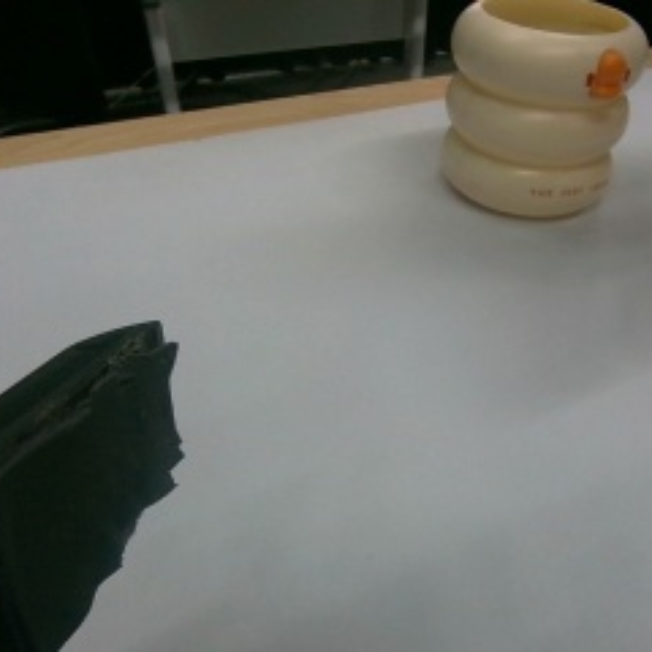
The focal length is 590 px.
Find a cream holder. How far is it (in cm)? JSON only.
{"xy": [550, 52], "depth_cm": 27.9}
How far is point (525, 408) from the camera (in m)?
0.233
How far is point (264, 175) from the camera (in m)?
0.362
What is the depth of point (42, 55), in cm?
146.6
